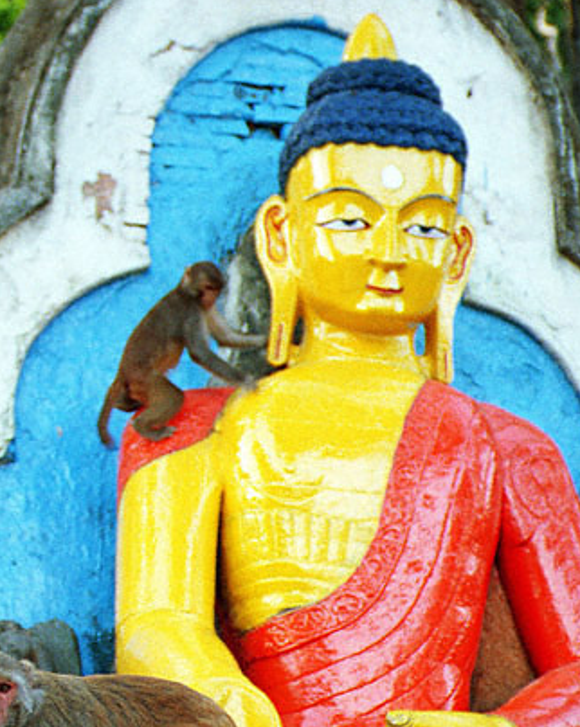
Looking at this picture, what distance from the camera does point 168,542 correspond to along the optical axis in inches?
361

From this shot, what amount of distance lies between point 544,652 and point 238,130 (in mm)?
2582

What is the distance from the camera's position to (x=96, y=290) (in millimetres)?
10263

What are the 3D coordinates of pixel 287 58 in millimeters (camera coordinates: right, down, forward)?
(-11, -1215, 10752)

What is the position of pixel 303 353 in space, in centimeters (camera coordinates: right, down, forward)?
(5, -4, 978)

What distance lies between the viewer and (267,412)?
939 centimetres

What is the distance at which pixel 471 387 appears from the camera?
10.5m

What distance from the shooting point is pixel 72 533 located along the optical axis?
10000mm

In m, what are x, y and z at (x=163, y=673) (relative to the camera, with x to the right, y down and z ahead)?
(-0.41, 1.01, 8.67)

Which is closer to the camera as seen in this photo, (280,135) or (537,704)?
(537,704)

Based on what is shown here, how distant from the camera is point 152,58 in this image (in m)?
10.5

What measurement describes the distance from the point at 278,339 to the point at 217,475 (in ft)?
2.28

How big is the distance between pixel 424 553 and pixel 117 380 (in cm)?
128

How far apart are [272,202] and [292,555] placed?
4.65 feet

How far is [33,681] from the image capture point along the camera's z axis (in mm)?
6921

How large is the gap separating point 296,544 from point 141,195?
1.86 metres

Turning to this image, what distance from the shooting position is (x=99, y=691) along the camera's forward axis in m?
7.09

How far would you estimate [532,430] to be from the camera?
972 cm

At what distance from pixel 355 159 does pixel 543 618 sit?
68.5 inches
